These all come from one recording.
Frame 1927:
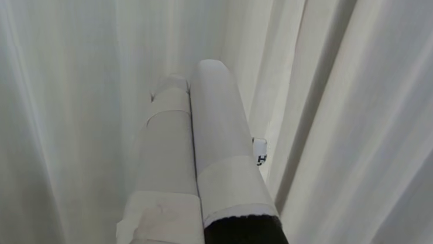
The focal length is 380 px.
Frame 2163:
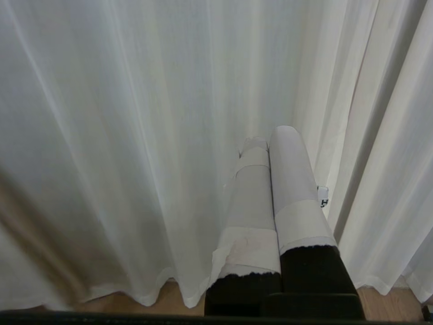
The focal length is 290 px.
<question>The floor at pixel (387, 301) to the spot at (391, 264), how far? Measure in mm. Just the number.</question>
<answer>237</answer>
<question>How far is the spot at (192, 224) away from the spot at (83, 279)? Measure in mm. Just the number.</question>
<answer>534</answer>
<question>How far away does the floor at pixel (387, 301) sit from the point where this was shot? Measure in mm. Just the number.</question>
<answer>1094</answer>
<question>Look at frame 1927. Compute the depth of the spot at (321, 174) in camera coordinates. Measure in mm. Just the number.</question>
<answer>886</answer>
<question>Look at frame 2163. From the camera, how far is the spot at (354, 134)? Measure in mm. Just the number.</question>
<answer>600</answer>
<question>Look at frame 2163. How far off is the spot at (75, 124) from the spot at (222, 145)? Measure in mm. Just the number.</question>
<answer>328</answer>
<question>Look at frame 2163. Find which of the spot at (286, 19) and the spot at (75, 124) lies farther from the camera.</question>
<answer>spot at (75, 124)</answer>
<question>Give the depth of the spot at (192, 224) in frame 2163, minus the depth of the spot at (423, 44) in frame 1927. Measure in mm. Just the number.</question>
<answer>156</answer>
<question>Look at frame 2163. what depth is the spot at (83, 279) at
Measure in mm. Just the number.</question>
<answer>1098</answer>
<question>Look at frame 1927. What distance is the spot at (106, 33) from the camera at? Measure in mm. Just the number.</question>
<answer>582</answer>
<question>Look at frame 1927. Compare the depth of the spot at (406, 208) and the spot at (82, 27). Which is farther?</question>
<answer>spot at (406, 208)</answer>
